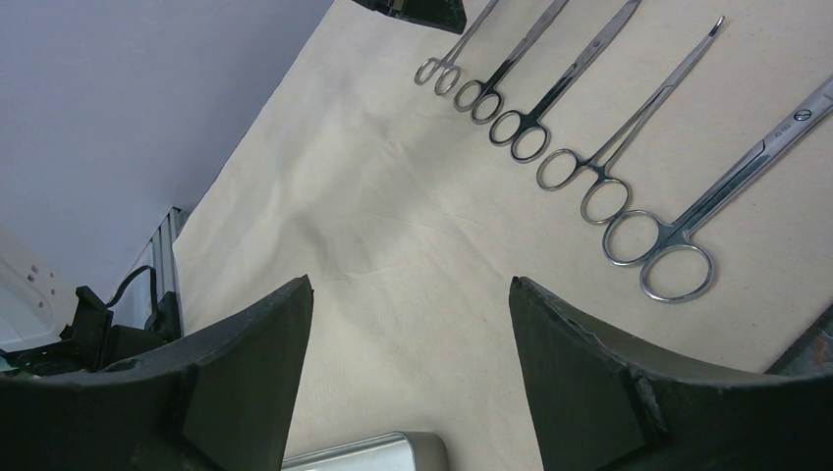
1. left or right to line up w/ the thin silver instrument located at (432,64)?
Right
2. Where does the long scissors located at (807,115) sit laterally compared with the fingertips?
Right by 174 millimeters
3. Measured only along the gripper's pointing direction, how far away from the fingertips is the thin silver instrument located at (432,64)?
281 millimeters
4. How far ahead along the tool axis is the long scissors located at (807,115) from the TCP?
77 millimeters
